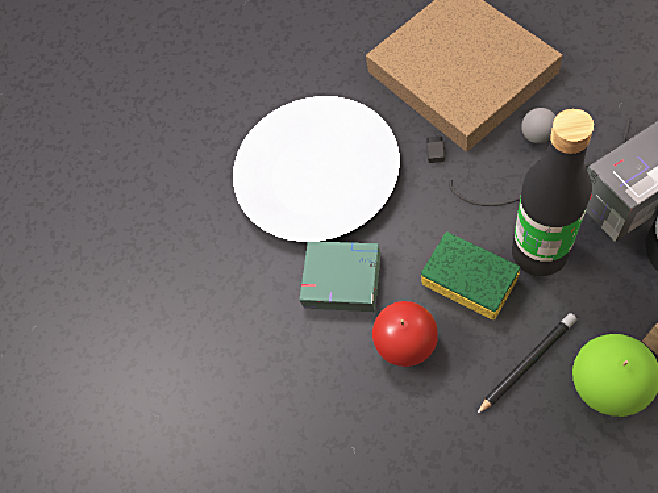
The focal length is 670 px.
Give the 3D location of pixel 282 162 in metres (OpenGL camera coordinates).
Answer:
(-0.056, 0.102, -0.826)

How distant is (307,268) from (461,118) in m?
0.247

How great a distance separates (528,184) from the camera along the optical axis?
1.955ft

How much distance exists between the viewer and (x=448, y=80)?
2.622 ft

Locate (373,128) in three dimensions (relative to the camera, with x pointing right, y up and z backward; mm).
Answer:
(53, 141, -810)

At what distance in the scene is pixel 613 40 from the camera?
82.4 centimetres

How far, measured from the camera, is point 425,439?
65.9 cm

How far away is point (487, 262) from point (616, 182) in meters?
0.148

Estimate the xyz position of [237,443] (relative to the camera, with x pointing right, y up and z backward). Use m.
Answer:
(-0.094, -0.203, -0.691)

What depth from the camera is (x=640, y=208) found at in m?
0.664

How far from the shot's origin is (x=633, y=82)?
31.24 inches

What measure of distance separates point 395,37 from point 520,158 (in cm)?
21.9

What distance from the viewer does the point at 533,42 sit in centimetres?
80.2

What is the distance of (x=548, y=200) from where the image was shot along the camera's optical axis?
581mm

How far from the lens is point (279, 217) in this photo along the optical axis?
785mm

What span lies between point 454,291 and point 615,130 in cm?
28.0
